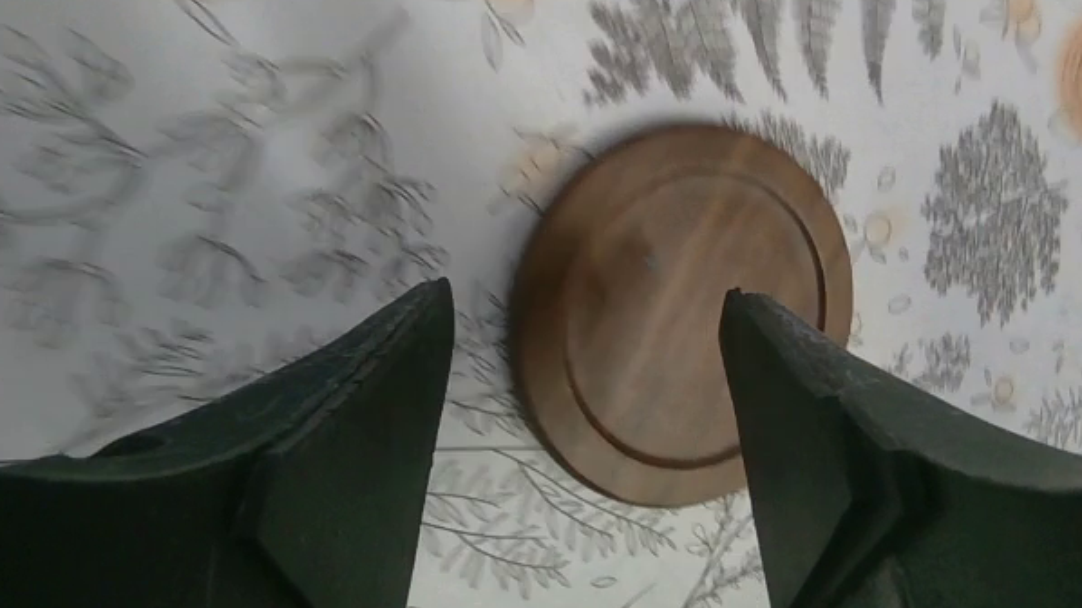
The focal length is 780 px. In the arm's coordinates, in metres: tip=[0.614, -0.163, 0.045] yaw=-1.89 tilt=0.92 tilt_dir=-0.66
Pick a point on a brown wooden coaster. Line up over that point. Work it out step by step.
Brown wooden coaster: pixel (695, 218)
Where the gripper would land: (553, 297)
Offset right in the picture ≈ 0.034 m
Offset up in the picture ≈ 0.016 m
Picture right, in the arm's axes = (cos(yaw), sin(yaw)) = (cos(-1.89), sin(-1.89)) = (-0.314, -0.949)
Picture up, in the arm's axes = (-sin(yaw), cos(yaw)) = (0.949, -0.314)
Move = offset right · picture right + offset up · picture up = 0.034 · (-0.314, -0.949) + 0.016 · (0.949, -0.314) = (0.005, -0.037) m
New position = tip + move = (0.614, -0.163) + (0.005, -0.037) = (0.619, -0.200) m
Length of the move = √(0.005² + (-0.037)²) = 0.037 m
Lined up to begin with (within 0.02 m)? 0.037 ≥ 0.02, so no
